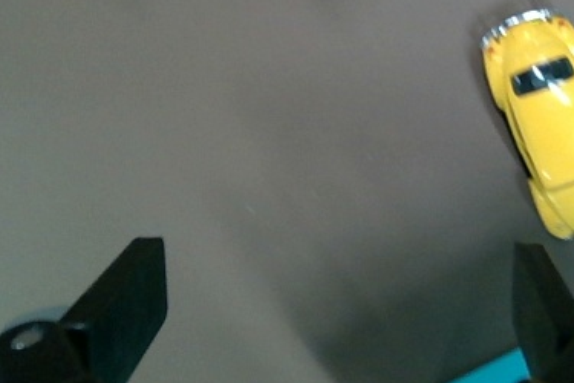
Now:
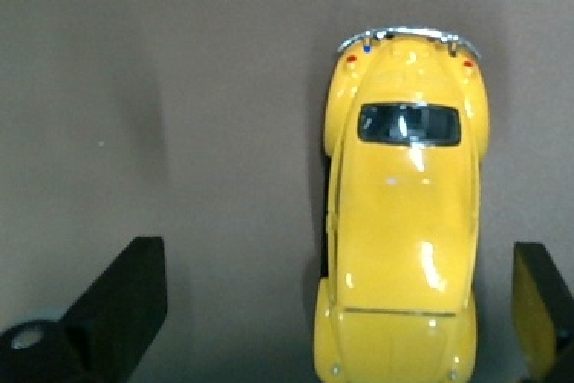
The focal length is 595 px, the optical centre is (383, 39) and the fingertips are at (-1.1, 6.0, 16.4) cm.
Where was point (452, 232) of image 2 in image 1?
out of view
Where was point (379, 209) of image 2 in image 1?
[546, 129]
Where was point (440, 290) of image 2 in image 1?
out of view
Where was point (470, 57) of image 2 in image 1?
[561, 18]
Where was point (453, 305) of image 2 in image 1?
out of view
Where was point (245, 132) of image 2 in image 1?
[447, 115]
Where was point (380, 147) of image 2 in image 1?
[531, 95]
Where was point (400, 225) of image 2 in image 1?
[562, 133]
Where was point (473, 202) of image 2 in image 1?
out of view
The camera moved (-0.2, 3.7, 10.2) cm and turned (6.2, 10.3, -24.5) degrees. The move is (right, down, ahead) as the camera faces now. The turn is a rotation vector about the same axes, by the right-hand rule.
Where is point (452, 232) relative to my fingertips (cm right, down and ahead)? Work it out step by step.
Same point in image 1: out of view, so can't triangulate
Depth by eye: about 15.1 cm
Right of the camera = (x - centre x) * depth / focal length = (452 - 383) * 15.1 / 595 = 1.8 cm
Down from the camera = (y - centre y) * depth / focal length = (232 - 39) * 15.1 / 595 = 4.9 cm
Offset = (right, down, depth) - fingertips = (1.8, 4.9, 15.1) - (-1.1, 6.0, 16.4) = (2.9, -1.1, -1.3) cm
Would closing now pinch that exact spot? maybe
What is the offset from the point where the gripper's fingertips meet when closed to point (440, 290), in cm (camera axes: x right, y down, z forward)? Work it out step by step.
Same point in image 1: out of view, so can't triangulate
Depth by eye: about 15.0 cm
Right of the camera = (x - centre x) * depth / focal length = (440 - 383) * 15.0 / 595 = 1.4 cm
Down from the camera = (y - centre y) * depth / focal length = (290 - 39) * 15.0 / 595 = 6.3 cm
Offset = (right, down, depth) - fingertips = (1.4, 6.3, 15.0) - (-1.1, 6.0, 16.4) = (2.5, 0.3, -1.4) cm
Would closing now pinch that exact spot? maybe
